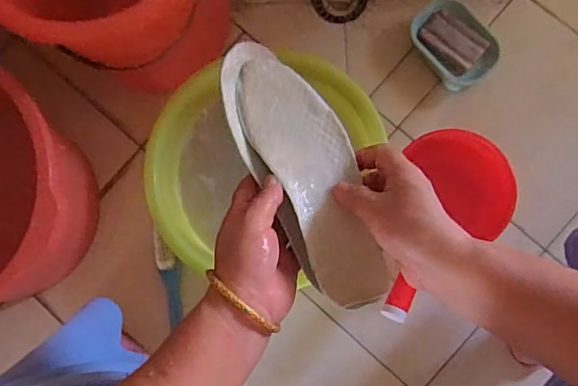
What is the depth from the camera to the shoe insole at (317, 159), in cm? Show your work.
Edges: (237, 43), (379, 300)
Physical span across the view ≈ 23.5 cm
Apparent span = √((379 − 237)² + (300 − 43)²) = 294 px
Focal length ≈ 500 px
Depth = focal length × physical span ÷ apparent span = 500 × 23.5 ÷ 294 = 40.0 cm
